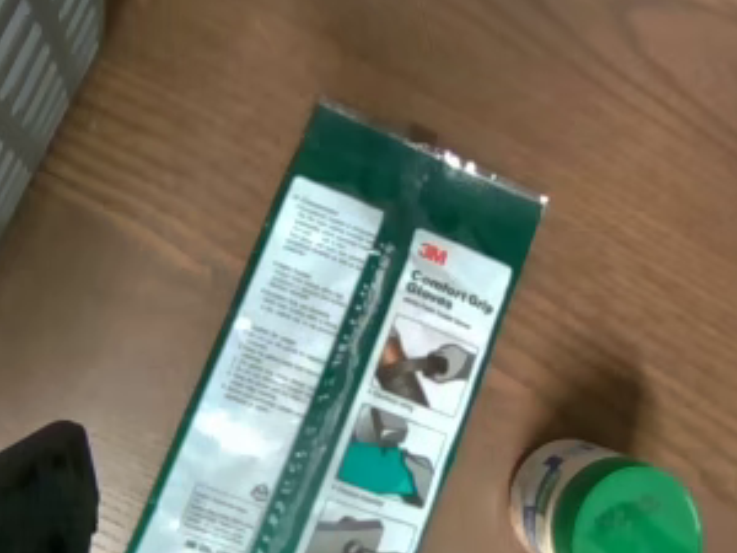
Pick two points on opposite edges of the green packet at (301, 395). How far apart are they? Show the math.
Physical size ~ 13.6 cm
Edge pixels: (210, 358), (454, 457)
Size in the image = sqrt((454 - 210)**2 + (457 - 358)**2) = 263 px
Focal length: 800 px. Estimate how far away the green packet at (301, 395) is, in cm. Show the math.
Distance = focal length * physical size / size in the image = 800 * 13.6 / 263 = 41.4 cm
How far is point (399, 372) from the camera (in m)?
0.411
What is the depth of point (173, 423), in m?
0.394
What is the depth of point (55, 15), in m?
0.270
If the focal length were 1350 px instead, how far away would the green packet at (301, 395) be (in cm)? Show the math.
Distance = focal length * physical size / size in the image = 1350 * 13.6 / 263 = 69.8 cm
